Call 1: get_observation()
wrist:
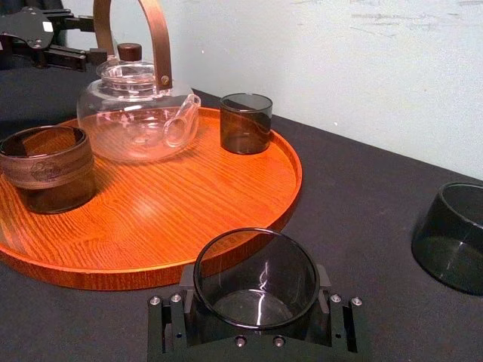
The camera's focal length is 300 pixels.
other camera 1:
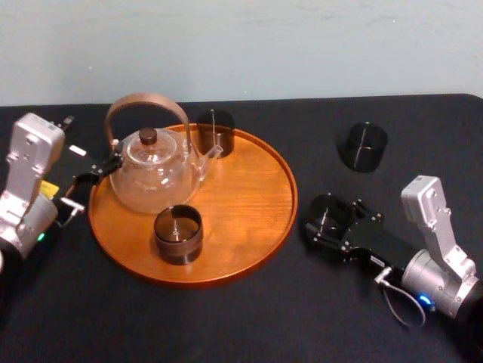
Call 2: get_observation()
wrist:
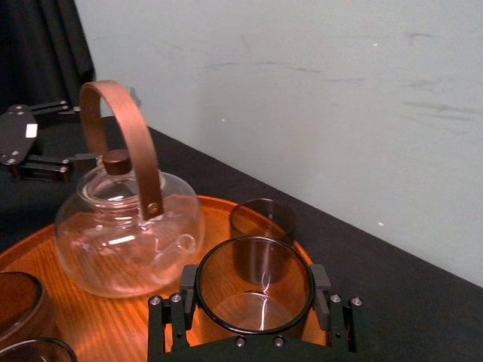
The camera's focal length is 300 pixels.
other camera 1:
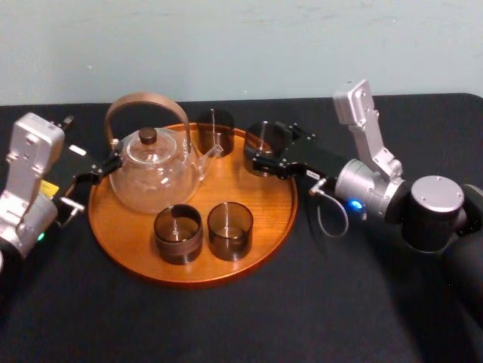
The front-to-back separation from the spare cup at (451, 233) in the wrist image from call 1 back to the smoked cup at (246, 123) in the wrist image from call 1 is 146 mm.
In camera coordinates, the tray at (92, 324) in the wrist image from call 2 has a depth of 257 mm.
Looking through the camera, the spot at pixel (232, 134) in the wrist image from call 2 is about 523 mm away.
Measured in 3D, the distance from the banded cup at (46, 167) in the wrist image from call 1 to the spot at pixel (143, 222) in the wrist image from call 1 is 88 mm.
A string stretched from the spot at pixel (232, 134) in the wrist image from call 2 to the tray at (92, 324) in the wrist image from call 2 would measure 359 mm.
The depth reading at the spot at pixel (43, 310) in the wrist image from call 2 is 209 mm.
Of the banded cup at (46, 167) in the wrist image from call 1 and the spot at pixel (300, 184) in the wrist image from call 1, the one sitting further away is the spot at pixel (300, 184) in the wrist image from call 1.
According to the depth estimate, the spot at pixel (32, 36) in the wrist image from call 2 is 814 mm from the camera.
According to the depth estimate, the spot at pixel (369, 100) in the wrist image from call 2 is 333 mm from the camera.
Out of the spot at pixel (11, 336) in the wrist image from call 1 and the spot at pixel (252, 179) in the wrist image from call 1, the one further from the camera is the spot at pixel (252, 179) in the wrist image from call 1.
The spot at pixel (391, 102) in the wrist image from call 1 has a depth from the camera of 407 mm.
